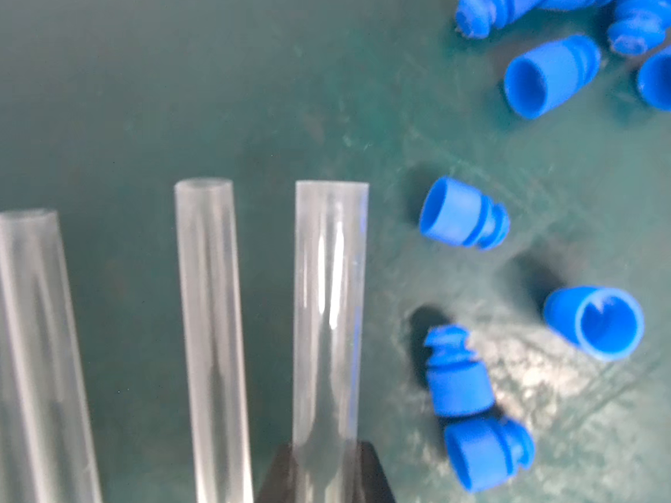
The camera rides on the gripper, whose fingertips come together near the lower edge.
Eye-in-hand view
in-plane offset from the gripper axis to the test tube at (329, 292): 0.2 centimeters to the right; 3.0 centimeters up
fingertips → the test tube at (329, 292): 4.3 centimeters
